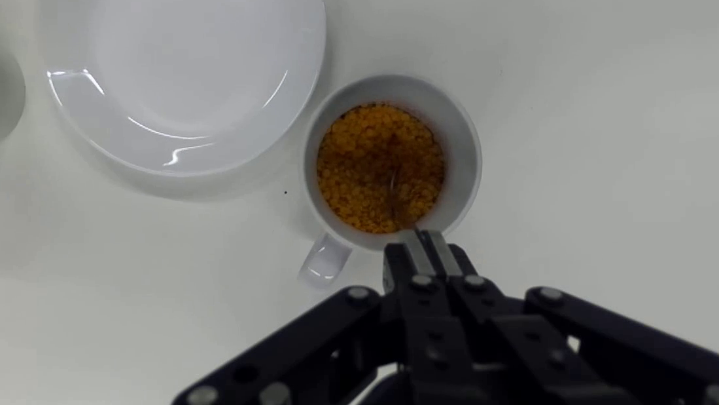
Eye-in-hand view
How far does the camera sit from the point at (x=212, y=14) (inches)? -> 11.9 inches
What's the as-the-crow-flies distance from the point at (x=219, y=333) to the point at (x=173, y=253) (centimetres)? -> 6.4 centimetres
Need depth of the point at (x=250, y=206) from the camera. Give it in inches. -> 12.2 inches
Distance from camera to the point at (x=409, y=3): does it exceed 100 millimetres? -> Yes
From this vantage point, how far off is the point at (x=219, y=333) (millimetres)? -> 310 millimetres
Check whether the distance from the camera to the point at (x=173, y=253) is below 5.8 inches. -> No
